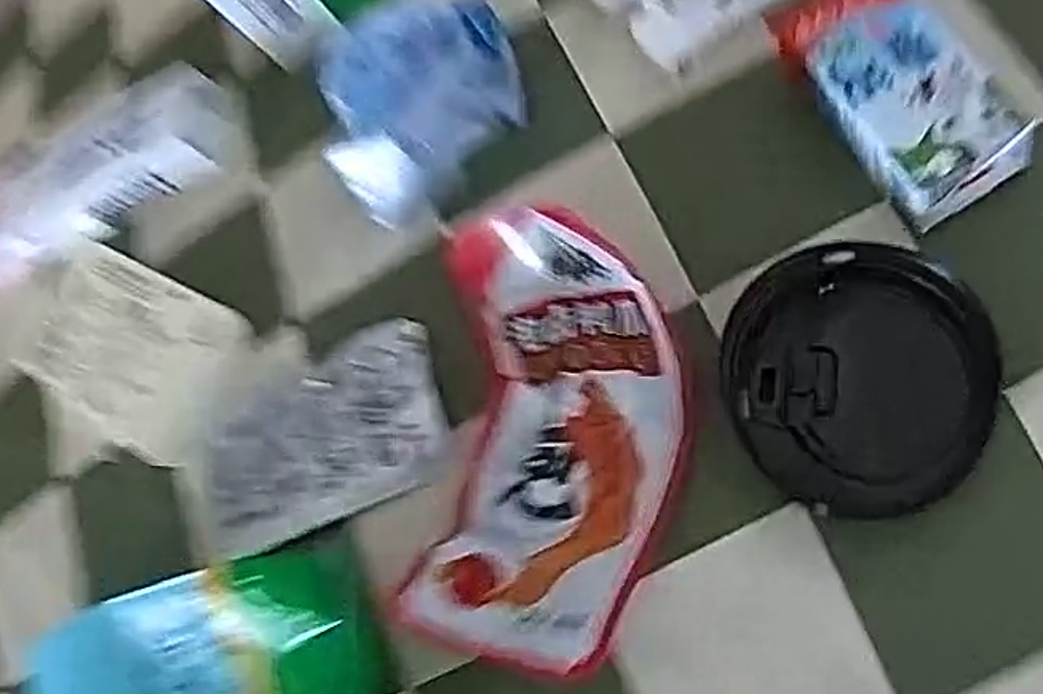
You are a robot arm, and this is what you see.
Q: Which way should the camera turn, right or left, for the black cup lid to leave the frame before whatever is at the centre of the current view does?
Options: right | left
A: left
Q: Which way should the gripper drift, right or left, to steer clear of the black cup lid?
Options: right | left
A: left
